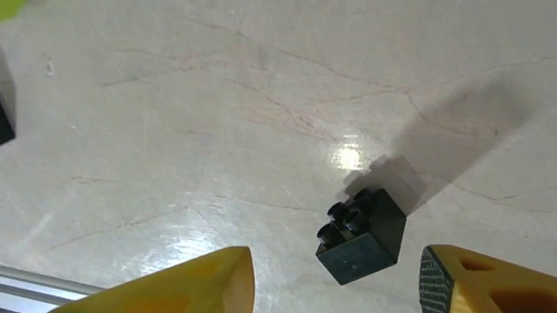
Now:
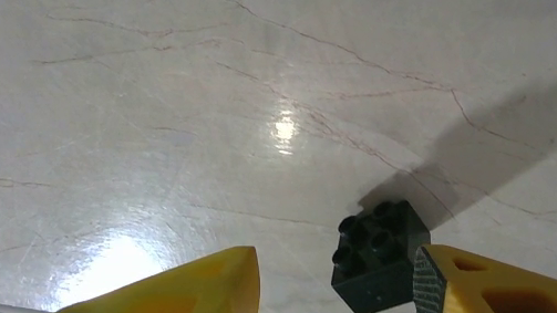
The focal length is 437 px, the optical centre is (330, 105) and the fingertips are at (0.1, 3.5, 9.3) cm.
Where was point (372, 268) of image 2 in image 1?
[346, 240]
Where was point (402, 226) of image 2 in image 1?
[374, 207]
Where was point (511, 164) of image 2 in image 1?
[465, 154]
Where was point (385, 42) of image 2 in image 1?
[348, 56]
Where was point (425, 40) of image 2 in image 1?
[379, 52]
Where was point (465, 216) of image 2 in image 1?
[434, 202]
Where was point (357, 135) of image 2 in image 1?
[336, 133]
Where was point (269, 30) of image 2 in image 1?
[261, 51]
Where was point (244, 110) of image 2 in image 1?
[249, 115]
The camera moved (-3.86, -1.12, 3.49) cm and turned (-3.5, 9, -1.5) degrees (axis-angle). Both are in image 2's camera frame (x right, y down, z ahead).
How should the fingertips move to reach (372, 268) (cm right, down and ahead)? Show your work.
In image 1: (346, 240)
Lens distortion: small
Without the rotation = (346, 240) rotated by (3.5, -9, 1.5) degrees = (274, 212)
Disparity in x = 274 - 372 = -98 px
Pixels from centre = 274 - 330 = -56 px
Depth = (focal length * move right - pixels from centre * move ahead) / disparity = (437 * (-3.86) - (-56) * 3.49) / (-98) = (-1686.82 - (-195.44)) / (-98) = -1491.38 / (-98) = 15.2 cm
Right of the camera = (x - centre x) * depth / focal length = (372 - 330) * 15.2 / 437 = 1.5 cm
Down from the camera = (y - centre y) * depth / focal length = (268 - 105) * 15.2 / 437 = 5.7 cm
From the fingertips = (right, down, depth) - fingertips = (1.5, 5.7, 15.2) - (0.1, 3.5, 9.3) = (1.4, 2.2, 5.9) cm
Would the fingertips close on that exact spot? no
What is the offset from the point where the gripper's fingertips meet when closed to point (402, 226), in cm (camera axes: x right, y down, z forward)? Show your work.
In image 1: (374, 207)
Lens distortion: small
Without the rotation = (374, 207) rotated by (3.5, -9, 1.5) degrees = (303, 179)
Disparity in x = 303 - 402 = -99 px
Pixels from centre = 303 - 330 = -27 px
Depth = (focal length * move right - pixels from centre * move ahead) / disparity = (437 * (-3.86) - (-27) * 3.49) / (-99) = (-1686.82 - (-94.23)) / (-99) = -1592.59 / (-99) = 16.1 cm
Right of the camera = (x - centre x) * depth / focal length = (402 - 330) * 16.1 / 437 = 2.7 cm
Down from the camera = (y - centre y) * depth / focal length = (226 - 105) * 16.1 / 437 = 4.5 cm
From the fingertips = (right, down, depth) - fingertips = (2.7, 4.5, 16.1) - (0.1, 3.5, 9.3) = (2.6, 1.0, 6.8) cm
Would the fingertips close on that exact spot? no
